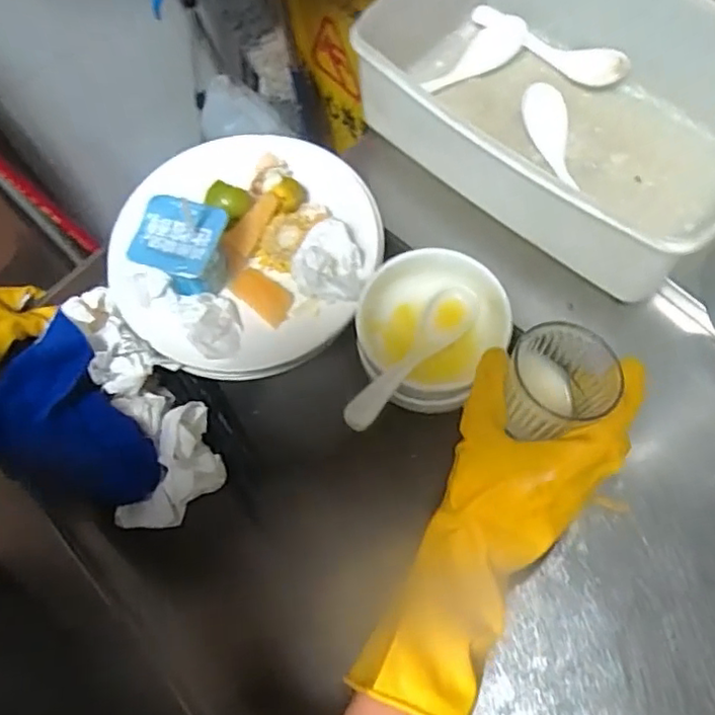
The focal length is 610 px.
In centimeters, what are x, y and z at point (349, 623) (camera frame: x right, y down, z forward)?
(-0.6, 20.0, 44.8)

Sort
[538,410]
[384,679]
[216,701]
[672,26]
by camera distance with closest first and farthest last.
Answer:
[384,679] → [538,410] → [216,701] → [672,26]

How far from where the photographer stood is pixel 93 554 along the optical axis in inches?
18.28

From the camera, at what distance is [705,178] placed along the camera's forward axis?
1.748 ft

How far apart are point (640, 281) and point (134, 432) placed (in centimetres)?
41.6

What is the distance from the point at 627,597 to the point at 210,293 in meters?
0.403

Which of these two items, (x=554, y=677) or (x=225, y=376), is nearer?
(x=554, y=677)

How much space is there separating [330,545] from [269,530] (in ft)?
0.167

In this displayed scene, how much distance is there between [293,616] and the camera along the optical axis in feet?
1.494

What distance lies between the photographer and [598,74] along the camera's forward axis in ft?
1.956

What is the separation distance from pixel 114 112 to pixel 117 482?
0.954 meters

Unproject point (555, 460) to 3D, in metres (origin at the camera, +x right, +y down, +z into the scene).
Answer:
(0.122, 0.064, 0.370)

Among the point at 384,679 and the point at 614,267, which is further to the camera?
the point at 614,267

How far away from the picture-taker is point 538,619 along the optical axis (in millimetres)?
447

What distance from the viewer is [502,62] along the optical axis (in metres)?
0.620

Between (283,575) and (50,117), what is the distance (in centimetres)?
107.4

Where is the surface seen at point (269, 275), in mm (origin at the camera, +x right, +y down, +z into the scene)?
(-76, -70, 528)

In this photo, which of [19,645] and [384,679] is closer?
[384,679]

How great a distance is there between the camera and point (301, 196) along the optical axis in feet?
1.731

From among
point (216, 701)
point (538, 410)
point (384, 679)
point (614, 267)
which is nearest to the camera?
point (384, 679)

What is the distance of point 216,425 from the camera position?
50.8 centimetres

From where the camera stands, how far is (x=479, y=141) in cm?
48.3

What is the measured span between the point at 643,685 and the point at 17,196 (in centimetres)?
105.0
